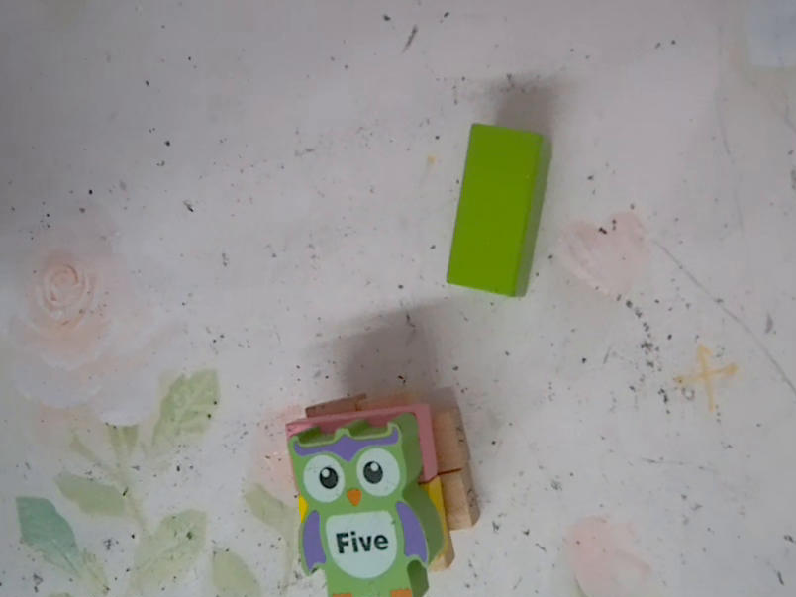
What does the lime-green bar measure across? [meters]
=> 0.032m.
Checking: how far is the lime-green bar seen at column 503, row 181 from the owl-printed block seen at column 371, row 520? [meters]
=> 0.134m.
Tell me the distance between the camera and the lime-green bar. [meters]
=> 0.263m.
